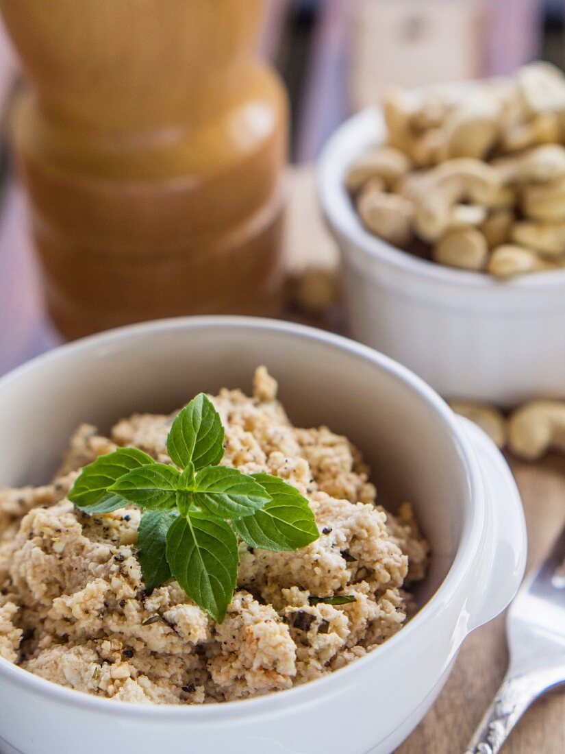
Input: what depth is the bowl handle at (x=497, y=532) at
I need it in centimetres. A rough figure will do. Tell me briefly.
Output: The bowl handle at (x=497, y=532) sits 29 centimetres from the camera.
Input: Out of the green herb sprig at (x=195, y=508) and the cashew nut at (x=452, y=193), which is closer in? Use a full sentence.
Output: Checking the green herb sprig at (x=195, y=508) against the cashew nut at (x=452, y=193), the one with less depth is the green herb sprig.
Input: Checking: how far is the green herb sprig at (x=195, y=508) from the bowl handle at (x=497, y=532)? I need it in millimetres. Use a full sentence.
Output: In the real scene, the green herb sprig at (x=195, y=508) and the bowl handle at (x=497, y=532) are separated by 63 millimetres, point to point.
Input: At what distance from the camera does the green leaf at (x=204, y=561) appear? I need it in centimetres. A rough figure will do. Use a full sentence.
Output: The range from the camera to the green leaf at (x=204, y=561) is 28 centimetres.
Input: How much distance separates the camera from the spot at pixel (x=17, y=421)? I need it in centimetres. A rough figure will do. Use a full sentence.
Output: In this image, the depth of the spot at pixel (x=17, y=421) is roughly 32 centimetres.
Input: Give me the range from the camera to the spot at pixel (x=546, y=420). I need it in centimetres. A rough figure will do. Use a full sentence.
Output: The spot at pixel (x=546, y=420) lies at roughly 38 centimetres from the camera.
